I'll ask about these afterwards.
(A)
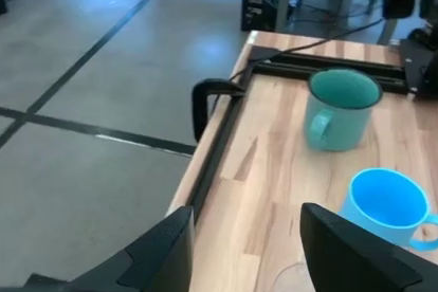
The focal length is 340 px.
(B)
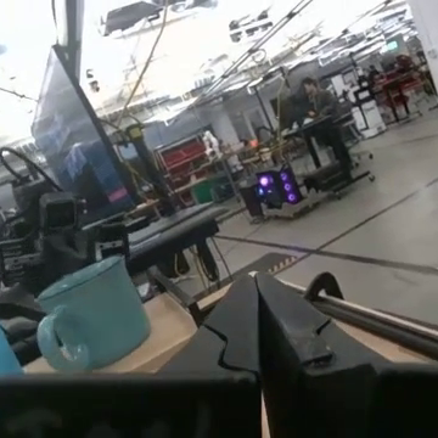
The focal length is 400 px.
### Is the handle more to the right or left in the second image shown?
left

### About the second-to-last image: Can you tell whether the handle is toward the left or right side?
right

